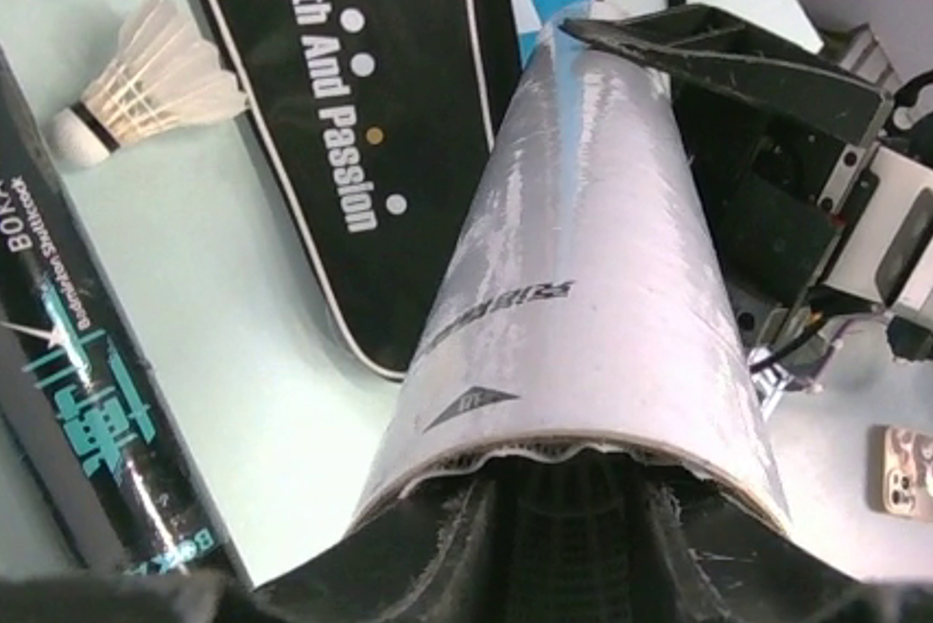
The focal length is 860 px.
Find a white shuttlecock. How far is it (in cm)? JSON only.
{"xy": [164, 81], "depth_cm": 38.5}
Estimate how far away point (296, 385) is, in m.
0.44
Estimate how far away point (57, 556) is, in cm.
35.1
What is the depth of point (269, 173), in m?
0.45
